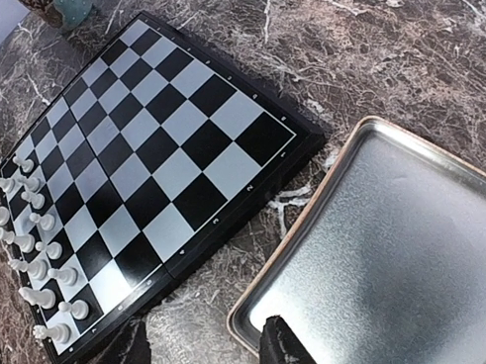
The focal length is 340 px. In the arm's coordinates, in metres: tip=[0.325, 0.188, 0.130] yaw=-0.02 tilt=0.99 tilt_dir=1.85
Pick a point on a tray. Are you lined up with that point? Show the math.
Tray: at (391, 219)
Spot straight below the gripper: (284, 325)
Offset right in the image ≈ 0.074 m
Offset up in the image ≈ 0.057 m
Image right, in the arm's axes = (cos(yaw), sin(yaw)) = (cos(-0.02), sin(-0.02)) = (1.000, -0.020)
Image up, in the arm's axes = (-sin(yaw), cos(yaw)) = (0.020, 1.000)
Move = offset right × image right + offset up × image up = 0.074 × (1.000, -0.020) + 0.057 × (0.020, 1.000) = (0.075, 0.056) m
Goal = tip + move = (0.325, 0.188) + (0.075, 0.056) = (0.400, 0.244) m
Distance to move = √(0.075² + 0.056²) = 0.094 m
Lined up (within 0.02 m)? 0.094 ≥ 0.02, so no
